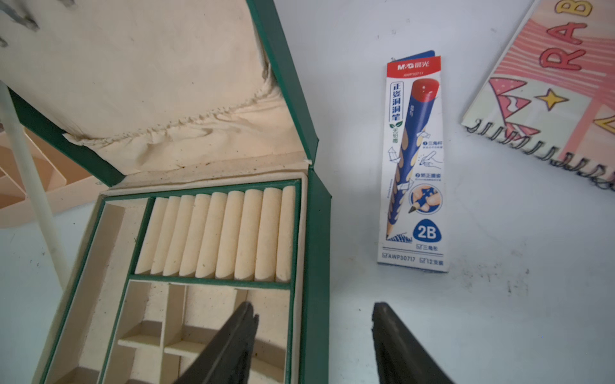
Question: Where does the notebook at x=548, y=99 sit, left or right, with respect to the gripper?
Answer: right

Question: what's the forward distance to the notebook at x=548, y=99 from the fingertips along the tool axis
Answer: about 119 millimeters

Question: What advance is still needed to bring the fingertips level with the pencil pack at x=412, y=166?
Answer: about 106 millimeters

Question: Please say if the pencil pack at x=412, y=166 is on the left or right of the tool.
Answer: right

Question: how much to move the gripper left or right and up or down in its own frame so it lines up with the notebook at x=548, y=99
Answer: 186 millimeters to the right, 72 millimeters up

